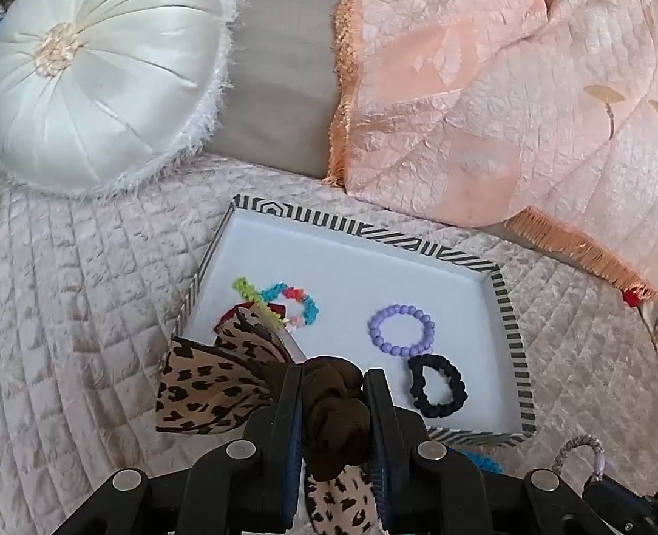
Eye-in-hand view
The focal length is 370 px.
> Need to know the nearer one: the point at <173, 455> or the point at <349, 22>.
The point at <173, 455>.
> The point at <390, 8> and the point at <275, 84>: which is further from the camera?
The point at <275, 84>.
> Does the point at <126, 478> appear deeper in the image than the point at <498, 176>? Return a boolean.
False
